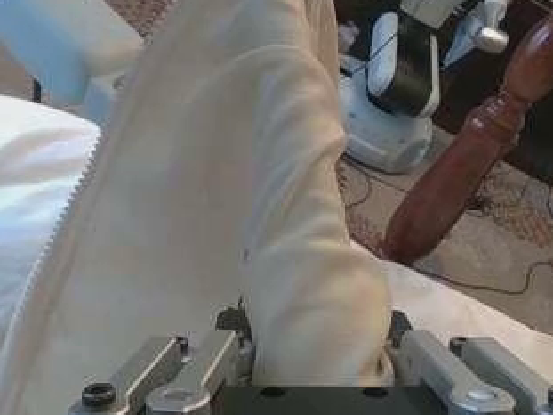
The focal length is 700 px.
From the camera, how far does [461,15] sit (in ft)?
10.062

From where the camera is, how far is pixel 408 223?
120.9 centimetres

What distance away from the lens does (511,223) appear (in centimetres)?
310.6

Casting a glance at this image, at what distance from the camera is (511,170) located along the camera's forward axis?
3656 mm

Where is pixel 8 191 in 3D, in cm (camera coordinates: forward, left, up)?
(79.0, 30.6, 1.9)

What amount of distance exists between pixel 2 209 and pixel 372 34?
2302mm

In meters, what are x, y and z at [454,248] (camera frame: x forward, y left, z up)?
(2.641, -0.669, -0.151)

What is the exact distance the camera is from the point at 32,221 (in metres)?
0.768

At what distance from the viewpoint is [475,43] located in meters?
2.636

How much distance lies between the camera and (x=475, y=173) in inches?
45.29

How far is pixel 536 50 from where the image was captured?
1.053m
